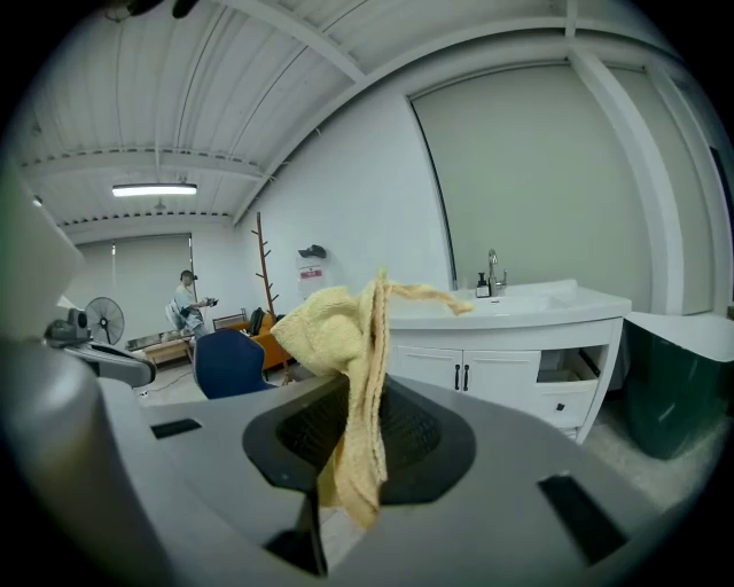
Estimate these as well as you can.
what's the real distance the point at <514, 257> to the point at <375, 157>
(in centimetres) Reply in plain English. Around 129 centimeters, point to point.
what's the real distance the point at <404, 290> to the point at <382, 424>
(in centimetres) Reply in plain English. Around 8 centimeters, point to point.
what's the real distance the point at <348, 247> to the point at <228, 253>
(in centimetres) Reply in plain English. Around 336 centimeters, point to point.
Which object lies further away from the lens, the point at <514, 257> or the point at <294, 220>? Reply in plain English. Probably the point at <294, 220>.
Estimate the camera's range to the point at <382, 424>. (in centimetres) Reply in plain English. I'd say 9 centimeters.
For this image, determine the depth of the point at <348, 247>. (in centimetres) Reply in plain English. I'd estimate 152 centimeters.
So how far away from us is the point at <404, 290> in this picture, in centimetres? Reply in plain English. Close to 11 centimeters.
